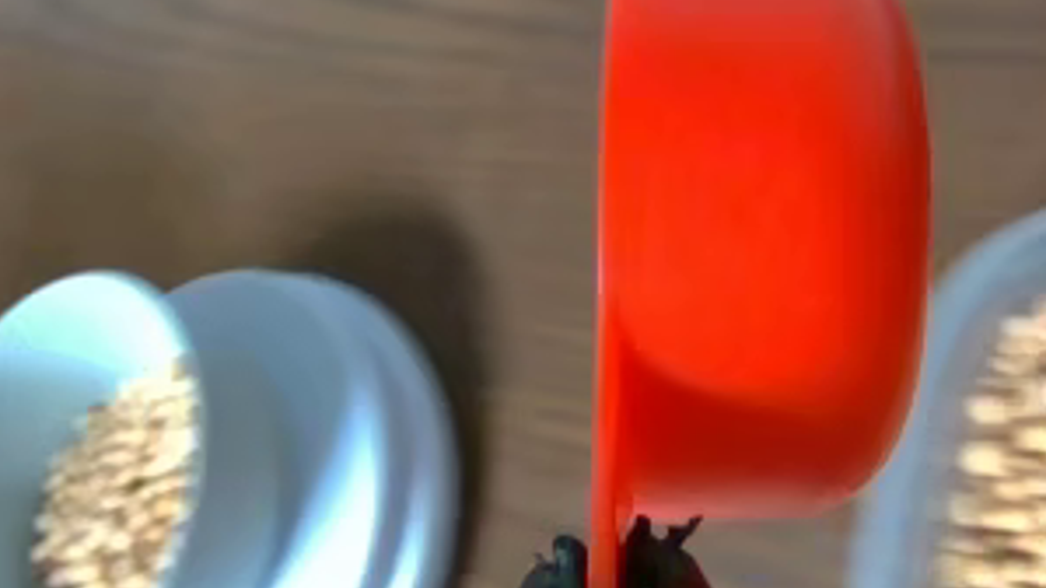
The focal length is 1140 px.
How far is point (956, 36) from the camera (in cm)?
30.4
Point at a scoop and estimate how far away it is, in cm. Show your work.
Location: (767, 166)
Endpoints: (600, 286), (925, 296)
Apparent span = √((925 - 600)² + (296 - 286)²) = 325 px
Physical span ≈ 2.7 cm
Depth = focal length × physical span / apparent span = 1140 × 2.7 / 325 = 9.5 cm
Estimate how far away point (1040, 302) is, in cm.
21.0
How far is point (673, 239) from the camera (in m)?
0.090
